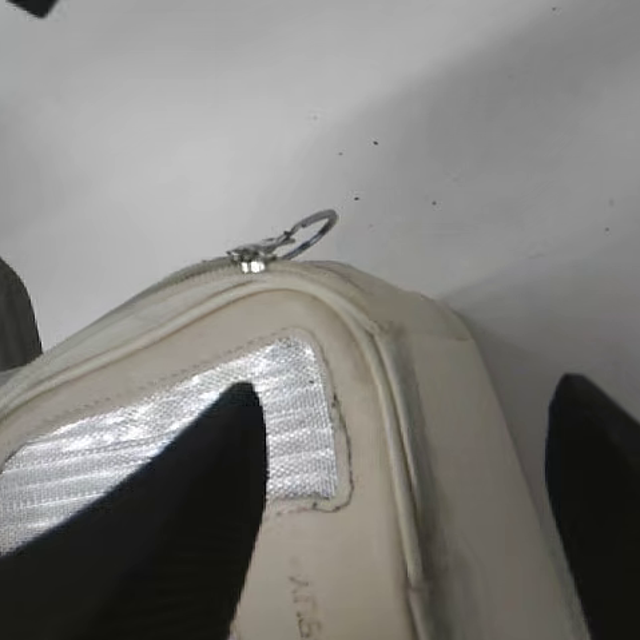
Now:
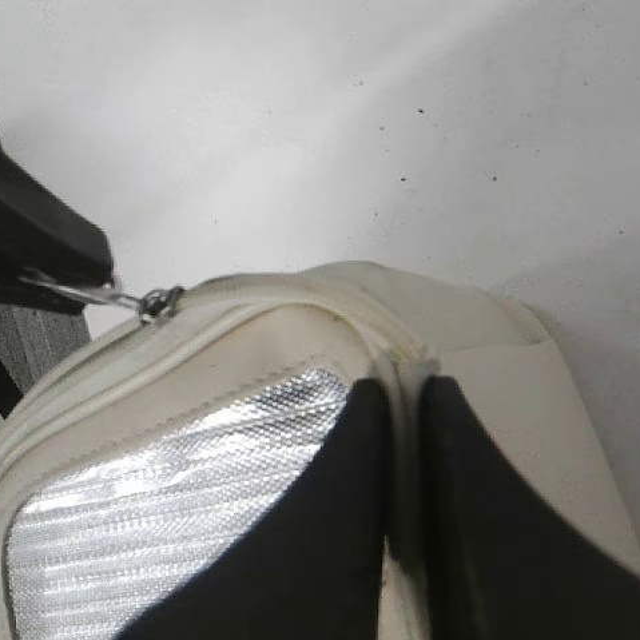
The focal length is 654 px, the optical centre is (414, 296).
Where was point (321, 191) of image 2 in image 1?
[280, 202]
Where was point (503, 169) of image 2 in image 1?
[442, 197]
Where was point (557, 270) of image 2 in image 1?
[482, 284]
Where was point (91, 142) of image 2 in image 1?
[52, 137]
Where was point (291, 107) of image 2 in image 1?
[258, 126]
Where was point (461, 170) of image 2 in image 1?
[407, 195]
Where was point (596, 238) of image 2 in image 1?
[514, 260]
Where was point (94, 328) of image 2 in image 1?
[36, 312]
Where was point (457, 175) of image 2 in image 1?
[403, 199]
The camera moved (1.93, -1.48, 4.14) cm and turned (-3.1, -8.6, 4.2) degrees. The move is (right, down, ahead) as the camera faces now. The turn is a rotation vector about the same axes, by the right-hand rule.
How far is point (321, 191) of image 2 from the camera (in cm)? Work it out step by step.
In image 1: (280, 202)
Lens distortion: small
Corrected for the turn = (280, 202) rotated by (3.1, 8.6, -4.2) degrees = (371, 174)
Shift in x = 371 - 321 = 50 px
Pixels from centre = 371 - 414 = -43 px
Depth = (focal length * move right - pixels from centre * move ahead) / shift = (654 * 1.93 - (-43) * 4.14) / 50 = (1262.22 - (-178.02)) / 50 = 1440.24 / 50 = 28.8 cm
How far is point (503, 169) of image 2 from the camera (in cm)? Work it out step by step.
In image 1: (442, 197)
Lens distortion: small
Corrected for the turn = (442, 197) rotated by (3.1, 8.6, -4.2) degrees = (534, 153)
Shift in x = 534 - 503 = 31 px
Pixels from centre = 534 - 414 = 120 px
Depth = (focal length * move right - pixels from centre * move ahead) / shift = (654 * 1.93 - 120 * 4.14) / 31 = (1262.22 - 496.8) / 31 = 765.42 / 31 = 24.7 cm
